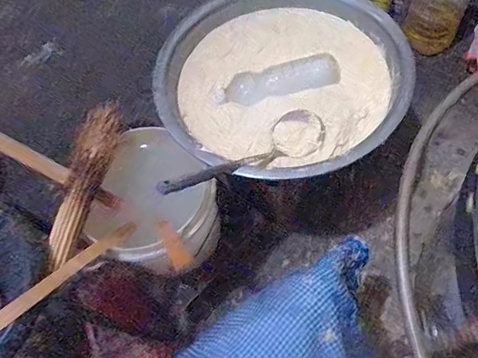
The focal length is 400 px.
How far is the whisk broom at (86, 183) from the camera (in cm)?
73.7
